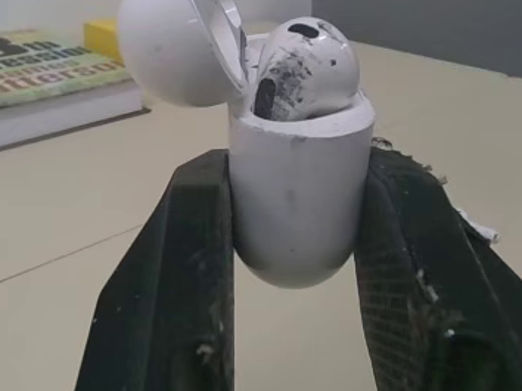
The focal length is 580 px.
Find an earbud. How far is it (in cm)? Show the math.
Pixel: (307, 74)
Edge pixels: (258, 68), (357, 68)
Size in the image = 357 − 258 = 99 px
Real size ≈ 1.3 cm
Depth = focal length × real size / size in the image = 580 × 1.3 / 99 = 7.6 cm
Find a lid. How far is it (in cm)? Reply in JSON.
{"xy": [182, 42], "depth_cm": 7.1}
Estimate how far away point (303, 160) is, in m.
0.07
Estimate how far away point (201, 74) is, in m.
0.07
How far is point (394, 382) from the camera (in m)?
0.07
